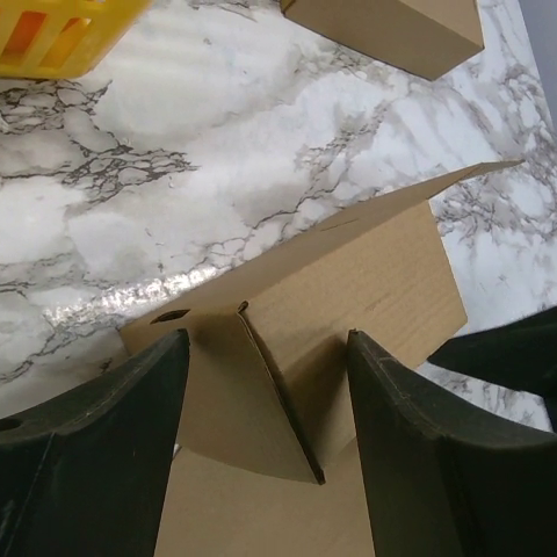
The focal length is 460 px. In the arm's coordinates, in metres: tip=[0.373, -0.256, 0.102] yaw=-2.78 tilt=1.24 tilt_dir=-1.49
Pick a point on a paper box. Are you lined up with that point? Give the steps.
Paper box: at (224, 511)
Spot straight below the gripper: (265, 341)
Offset right in the picture ≈ 0.037 m, after correcting for the viewing angle (in raw pixels, the point is left of the landing spot)
Offset up in the picture ≈ -0.071 m
Picture right, in the arm's axes = (cos(yaw), sin(yaw)) = (cos(-2.78), sin(-2.78)) = (-0.935, -0.354)
Picture up, in the arm's axes = (-sin(yaw), cos(yaw)) = (0.354, -0.935)
Move = offset right × picture right + offset up × picture up = 0.037 × (-0.935, -0.354) + (-0.071) × (0.354, -0.935) = (-0.060, 0.053) m
Target = tip + move = (0.373, -0.256) + (-0.060, 0.053) = (0.313, -0.203) m
Distance to move = √((-0.060)² + 0.053²) = 0.080 m
Lined up (within 0.02 m)? 0.080 ≥ 0.02, so no
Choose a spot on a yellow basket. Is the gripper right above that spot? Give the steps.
Yellow basket: at (77, 31)
Spot straight below the gripper: (265, 341)
Offset right in the picture ≈ -0.063 m
Offset up in the picture ≈ 0.113 m
Picture right, in the arm's axes = (cos(yaw), sin(yaw)) = (cos(-2.78), sin(-2.78)) = (-0.935, -0.354)
Picture up, in the arm's axes = (-sin(yaw), cos(yaw)) = (0.354, -0.935)
Move = offset right × picture right + offset up × picture up = -0.063 × (-0.935, -0.354) + 0.113 × (0.354, -0.935) = (0.099, -0.083) m
Target = tip + move = (0.373, -0.256) + (0.099, -0.083) = (0.472, -0.339) m
Distance to move = √(0.099² + (-0.083)²) = 0.129 m
Lined up (within 0.02 m)? 0.129 ≥ 0.02, so no
